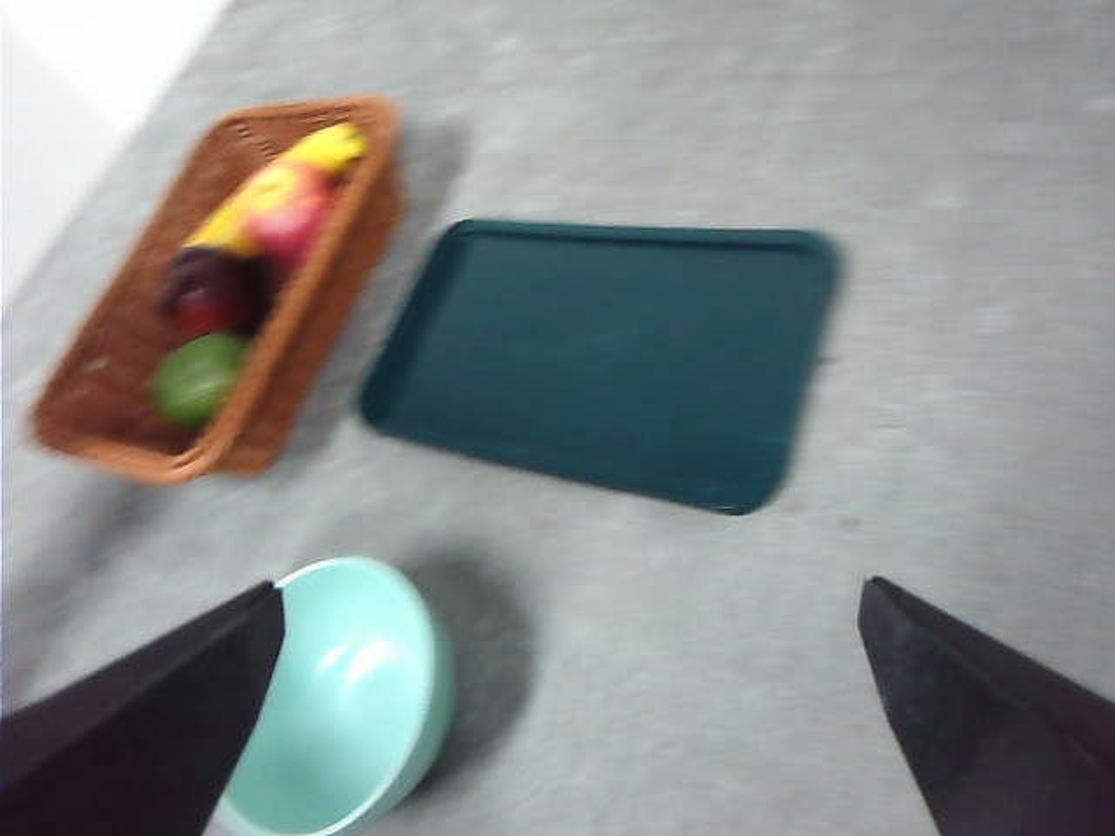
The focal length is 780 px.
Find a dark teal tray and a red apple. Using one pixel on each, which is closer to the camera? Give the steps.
Dark teal tray: pixel (621, 357), depth: about 43.3 cm
Red apple: pixel (215, 291), depth: about 50.4 cm
Comparison: 43.3 < 50.4
Closer: dark teal tray
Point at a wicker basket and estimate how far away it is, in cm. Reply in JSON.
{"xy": [94, 413], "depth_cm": 54.0}
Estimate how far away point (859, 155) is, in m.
0.442
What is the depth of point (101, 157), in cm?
78.3
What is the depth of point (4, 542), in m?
0.562
